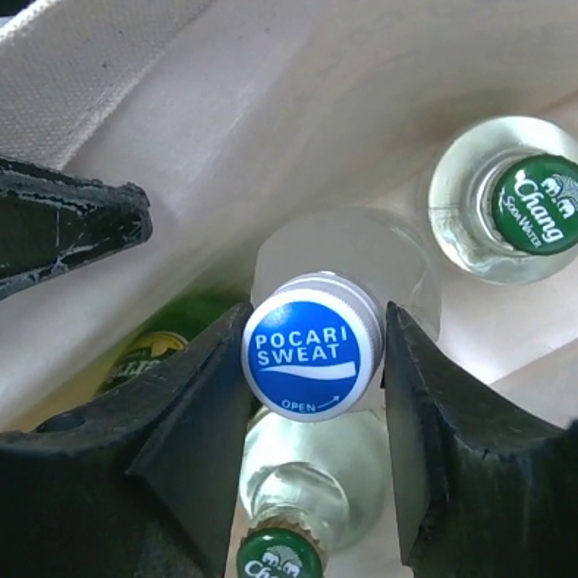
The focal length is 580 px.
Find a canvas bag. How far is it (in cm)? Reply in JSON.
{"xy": [270, 59], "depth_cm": 11.4}
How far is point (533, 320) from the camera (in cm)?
31.7
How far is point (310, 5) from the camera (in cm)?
10.8
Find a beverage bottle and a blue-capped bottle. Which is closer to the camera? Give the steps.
Beverage bottle: pixel (511, 189), depth ≈ 15.3 cm
Blue-capped bottle: pixel (319, 275), depth ≈ 13.2 cm
Compare the depths: 13.2 < 15.3
Closer to the camera: blue-capped bottle
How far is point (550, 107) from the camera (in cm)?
30.1
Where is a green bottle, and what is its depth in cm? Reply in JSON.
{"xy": [185, 316], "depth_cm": 25.8}
